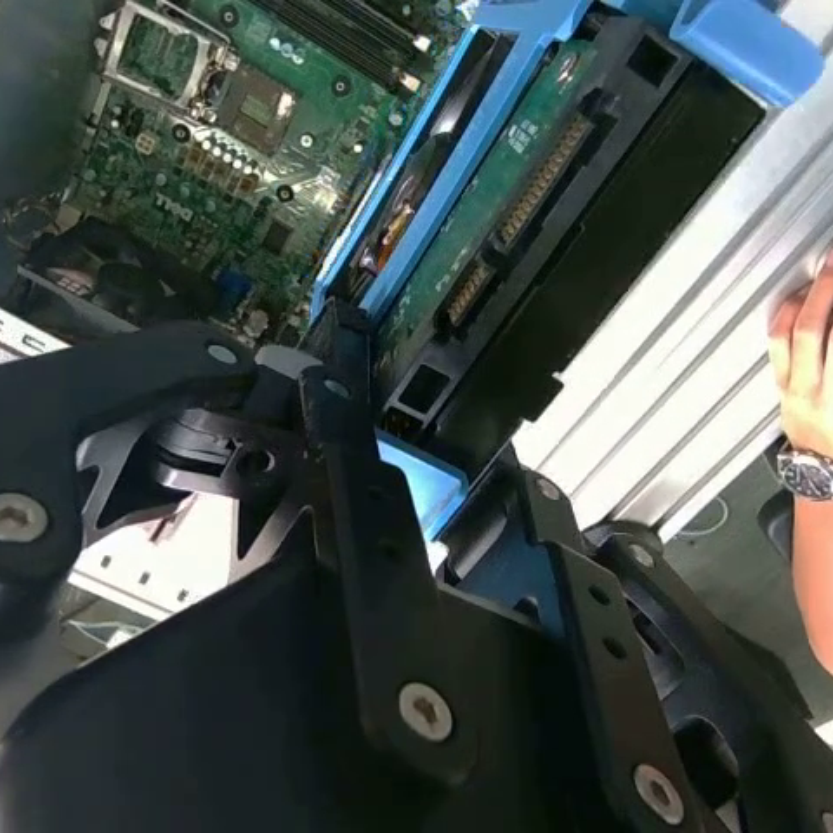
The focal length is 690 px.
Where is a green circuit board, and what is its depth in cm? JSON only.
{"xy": [535, 125], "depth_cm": 11.7}
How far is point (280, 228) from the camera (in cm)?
45.9
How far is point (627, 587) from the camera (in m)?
0.11
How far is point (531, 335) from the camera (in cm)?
12.1
